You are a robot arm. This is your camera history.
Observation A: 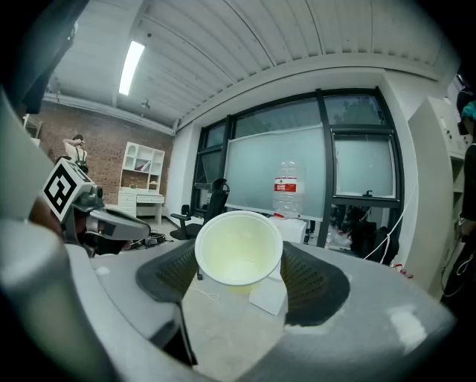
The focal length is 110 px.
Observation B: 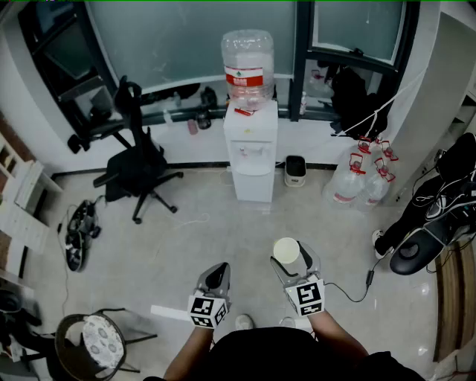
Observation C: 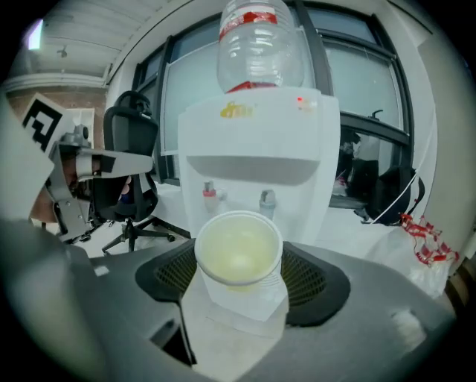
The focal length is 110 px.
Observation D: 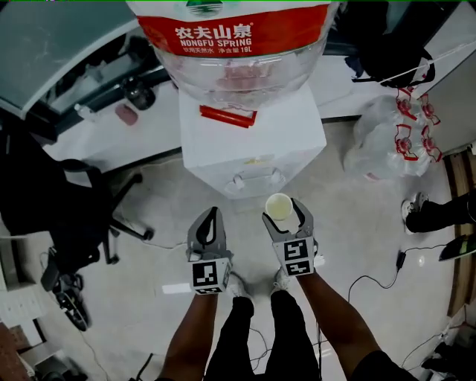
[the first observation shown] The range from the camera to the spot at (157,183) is 8 feet.
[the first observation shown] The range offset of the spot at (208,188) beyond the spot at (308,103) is 4 feet.
